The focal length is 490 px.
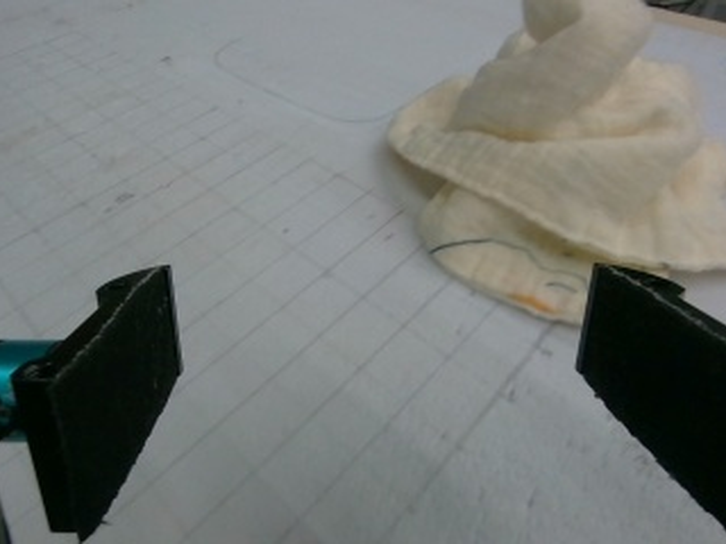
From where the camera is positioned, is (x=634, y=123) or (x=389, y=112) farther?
(x=389, y=112)

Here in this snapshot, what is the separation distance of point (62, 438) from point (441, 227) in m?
0.17

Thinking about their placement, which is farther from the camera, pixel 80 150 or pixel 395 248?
pixel 80 150

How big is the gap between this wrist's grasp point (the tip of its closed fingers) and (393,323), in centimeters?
7.1

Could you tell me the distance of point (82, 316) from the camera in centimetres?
18.1

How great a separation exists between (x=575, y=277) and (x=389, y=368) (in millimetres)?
81

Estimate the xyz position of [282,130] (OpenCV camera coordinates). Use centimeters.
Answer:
(-4.4, -7.7, 26.4)

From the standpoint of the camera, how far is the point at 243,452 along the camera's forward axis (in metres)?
0.15

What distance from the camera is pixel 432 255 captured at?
205 millimetres

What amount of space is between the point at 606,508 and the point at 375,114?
0.21 metres

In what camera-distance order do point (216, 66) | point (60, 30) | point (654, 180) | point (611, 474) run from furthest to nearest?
point (60, 30), point (216, 66), point (654, 180), point (611, 474)

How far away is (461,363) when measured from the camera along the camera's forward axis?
17.1cm

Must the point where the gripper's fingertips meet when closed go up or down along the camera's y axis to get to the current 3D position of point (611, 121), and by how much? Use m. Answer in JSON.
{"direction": "up", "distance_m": 0.066}

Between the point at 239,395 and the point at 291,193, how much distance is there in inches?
4.08

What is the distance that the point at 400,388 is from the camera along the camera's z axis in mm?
165

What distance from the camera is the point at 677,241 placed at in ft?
0.63

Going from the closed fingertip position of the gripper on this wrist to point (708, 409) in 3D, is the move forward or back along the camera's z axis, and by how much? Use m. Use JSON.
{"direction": "back", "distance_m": 0.039}

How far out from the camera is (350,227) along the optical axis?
21.5 cm

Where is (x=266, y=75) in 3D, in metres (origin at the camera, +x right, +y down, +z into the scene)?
(-0.061, -0.123, 0.304)

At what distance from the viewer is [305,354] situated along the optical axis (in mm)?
172

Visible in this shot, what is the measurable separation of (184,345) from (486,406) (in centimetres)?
10.6

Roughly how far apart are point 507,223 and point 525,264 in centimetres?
1.7

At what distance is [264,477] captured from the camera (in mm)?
144

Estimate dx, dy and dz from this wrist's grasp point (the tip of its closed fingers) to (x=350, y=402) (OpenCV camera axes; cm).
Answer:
(-0.4, 3.4, 4.8)

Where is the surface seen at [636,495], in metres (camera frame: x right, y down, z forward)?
(0.076, 0.063, 0.143)

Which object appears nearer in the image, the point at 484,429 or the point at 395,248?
the point at 484,429

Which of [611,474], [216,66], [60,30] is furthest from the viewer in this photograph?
[60,30]
